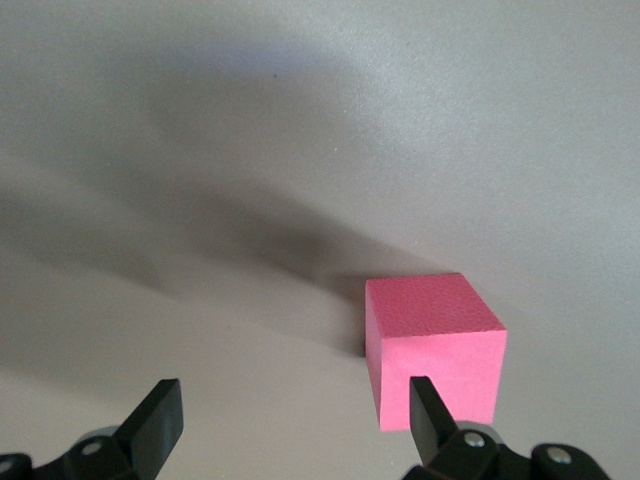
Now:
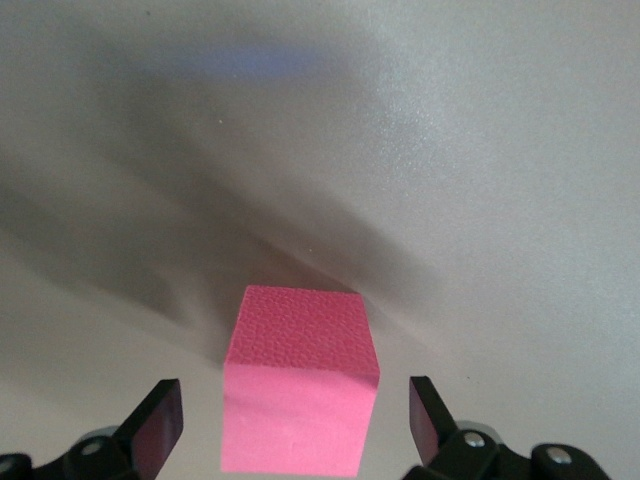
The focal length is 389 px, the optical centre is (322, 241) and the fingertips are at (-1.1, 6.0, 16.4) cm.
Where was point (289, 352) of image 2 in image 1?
[427, 323]
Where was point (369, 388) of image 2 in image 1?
[498, 344]
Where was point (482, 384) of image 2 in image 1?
[576, 338]
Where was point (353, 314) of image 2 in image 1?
[463, 289]
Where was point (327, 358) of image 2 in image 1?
[459, 324]
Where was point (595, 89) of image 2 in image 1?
out of view
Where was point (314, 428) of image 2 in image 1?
[455, 384]
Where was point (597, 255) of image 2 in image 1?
out of view
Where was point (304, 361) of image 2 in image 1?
[443, 328]
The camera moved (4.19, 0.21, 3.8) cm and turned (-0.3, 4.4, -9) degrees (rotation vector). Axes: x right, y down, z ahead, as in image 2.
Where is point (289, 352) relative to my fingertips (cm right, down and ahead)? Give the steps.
In image 1: (427, 323)
Lens distortion: small
With the camera's turn undone = (427, 323) rotated by (0.3, -4.4, 9) degrees = (382, 332)
Disparity in x = 382 − 289 = 93 px
Pixels from centre = 382 − 322 = 60 px
Depth = (focal length × move right − pixels from centre × move ahead) / disparity = (389 × 4.19 − 60 × 3.8) / 93 = (1629.91 − 228) / 93 = 1401.91 / 93 = 15.1 cm
Right of the camera = (x − centre x) × depth / focal length = (289 − 322) × 15.1 / 389 = -1.3 cm
Down from the camera = (y − centre y) × depth / focal length = (352 − 241) × 15.1 / 389 = 4.3 cm
Offset = (right, down, depth) − fingertips = (-1.3, 4.3, 15.1) − (-1.1, 6.0, 16.4) = (-0.2, -1.7, -1.3) cm
Between the fingers? maybe
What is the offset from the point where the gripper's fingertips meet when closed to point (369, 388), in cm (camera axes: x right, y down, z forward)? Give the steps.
In image 1: (498, 344)
Lens distortion: small
With the camera's turn undone = (498, 344) rotated by (0.3, -4.4, 9) degrees = (446, 362)
Disparity in x = 446 − 369 = 77 px
Pixels from centre = 446 − 322 = 124 px
Depth = (focal length × move right − pixels from centre × move ahead) / disparity = (389 × 4.19 − 124 × 3.8) / 77 = (1629.91 − 471.2) / 77 = 1158.71 / 77 = 15.0 cm
Right of the camera = (x − centre x) × depth / focal length = (369 − 322) × 15.0 / 389 = 1.8 cm
Down from the camera = (y − centre y) × depth / focal length = (388 − 241) × 15.0 / 389 = 5.7 cm
Offset = (right, down, depth) − fingertips = (1.8, 5.7, 15.0) − (-1.1, 6.0, 16.4) = (2.9, -0.3, -1.4) cm
Between the fingers? maybe
